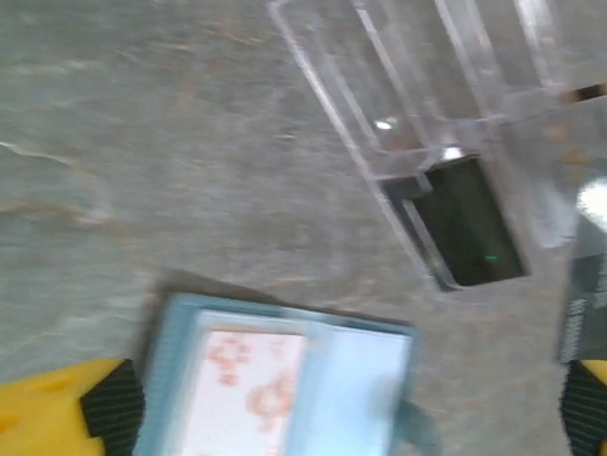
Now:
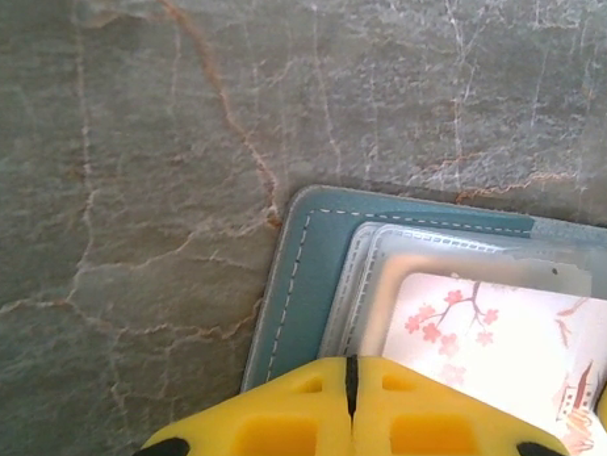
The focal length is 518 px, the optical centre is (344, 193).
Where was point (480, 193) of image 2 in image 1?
[251, 288]
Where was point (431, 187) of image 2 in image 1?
[223, 284]
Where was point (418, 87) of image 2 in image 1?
[212, 241]
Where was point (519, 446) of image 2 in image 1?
on the gripper
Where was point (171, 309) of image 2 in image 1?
[103, 338]
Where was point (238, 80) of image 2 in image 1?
[134, 243]
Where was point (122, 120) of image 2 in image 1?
[89, 259]
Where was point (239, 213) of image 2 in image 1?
[134, 296]
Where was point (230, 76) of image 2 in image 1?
[131, 241]
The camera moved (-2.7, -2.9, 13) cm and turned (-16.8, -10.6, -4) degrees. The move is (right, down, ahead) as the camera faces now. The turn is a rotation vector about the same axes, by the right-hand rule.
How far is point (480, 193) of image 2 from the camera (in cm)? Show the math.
Match in image 1: (251, 288)
Lens distortion: small
With the camera's turn undone = (251, 288) rotated by (16.8, 10.6, 4) degrees = (348, 131)
Shift in x = 348 − 480 = -132 px
Pixels from centre = 348 − 344 = 4 px
Depth = (focal length × move right − pixels from centre × move ahead) / shift = (518 × (-2.7) − 4 × 13) / (-132) = (-1398.6 − 52) / (-132) = -1450.6 / (-132) = 11.0 cm
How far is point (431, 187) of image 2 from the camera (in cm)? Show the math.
Match in image 1: (223, 284)
Lens distortion: small
With the camera's turn undone = (223, 284) rotated by (16.8, 10.6, 4) degrees = (321, 125)
Shift in x = 321 − 431 = -110 px
Pixels from centre = 321 − 344 = -23 px
Depth = (focal length × move right − pixels from centre × move ahead) / shift = (518 × (-2.7) − (-23) × 13) / (-110) = (-1398.6 − (-299)) / (-110) = -1099.6 / (-110) = 10.0 cm
